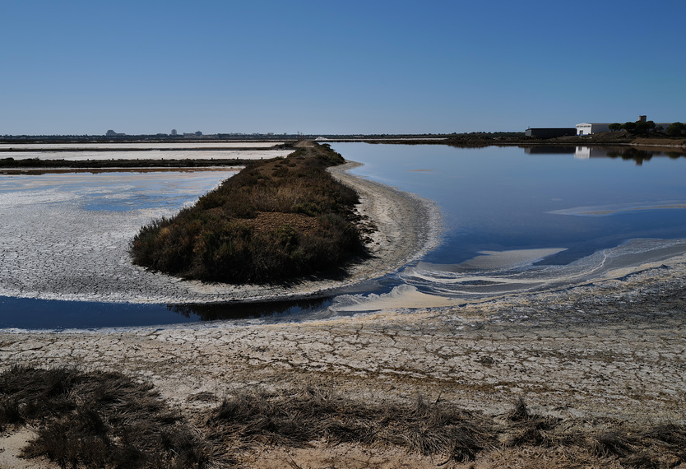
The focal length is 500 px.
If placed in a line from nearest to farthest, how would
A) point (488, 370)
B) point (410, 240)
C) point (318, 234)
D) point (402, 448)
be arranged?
1. point (402, 448)
2. point (488, 370)
3. point (318, 234)
4. point (410, 240)

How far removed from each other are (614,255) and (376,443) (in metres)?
13.5

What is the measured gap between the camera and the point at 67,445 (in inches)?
200

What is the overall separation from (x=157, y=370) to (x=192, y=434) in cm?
222

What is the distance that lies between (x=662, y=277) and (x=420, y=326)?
7652 mm

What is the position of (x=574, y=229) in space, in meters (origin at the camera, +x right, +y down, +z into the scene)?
(9.38, -0.16, 21.08)

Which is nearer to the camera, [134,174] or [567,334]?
[567,334]

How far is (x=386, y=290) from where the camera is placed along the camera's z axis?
41.0 ft

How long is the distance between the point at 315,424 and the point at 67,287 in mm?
9052

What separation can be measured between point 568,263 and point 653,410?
9248 millimetres

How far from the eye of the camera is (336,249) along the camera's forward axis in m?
14.5

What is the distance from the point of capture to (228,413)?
5876 millimetres

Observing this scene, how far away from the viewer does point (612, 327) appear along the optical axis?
958 centimetres

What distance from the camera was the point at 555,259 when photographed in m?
15.7

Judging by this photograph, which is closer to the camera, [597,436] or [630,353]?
[597,436]

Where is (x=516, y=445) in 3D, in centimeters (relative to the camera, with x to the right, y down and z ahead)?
(185, 227, 546)

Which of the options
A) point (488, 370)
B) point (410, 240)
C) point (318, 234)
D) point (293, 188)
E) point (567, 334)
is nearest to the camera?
point (488, 370)

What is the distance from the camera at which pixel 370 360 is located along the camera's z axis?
786 centimetres

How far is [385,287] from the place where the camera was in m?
12.7

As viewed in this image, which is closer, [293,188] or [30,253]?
[30,253]

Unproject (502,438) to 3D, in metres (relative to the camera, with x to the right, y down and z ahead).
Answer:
(1.75, 2.25, 5.60)

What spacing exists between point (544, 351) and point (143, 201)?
24.4 m

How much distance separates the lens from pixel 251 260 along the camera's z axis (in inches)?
513
